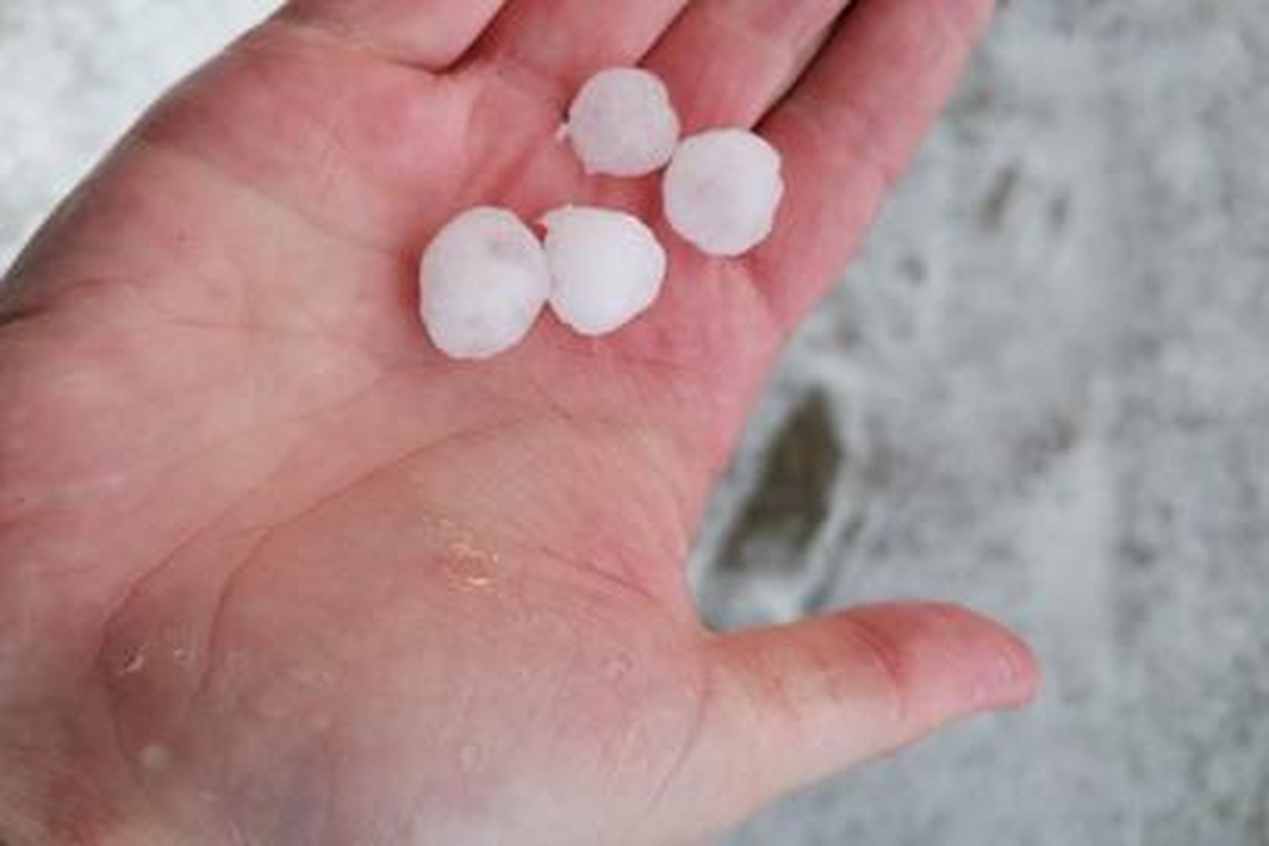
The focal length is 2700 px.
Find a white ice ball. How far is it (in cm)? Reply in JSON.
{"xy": [480, 284], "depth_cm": 35.0}
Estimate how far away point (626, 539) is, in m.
0.347
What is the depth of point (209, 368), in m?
0.346
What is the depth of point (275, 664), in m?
0.329
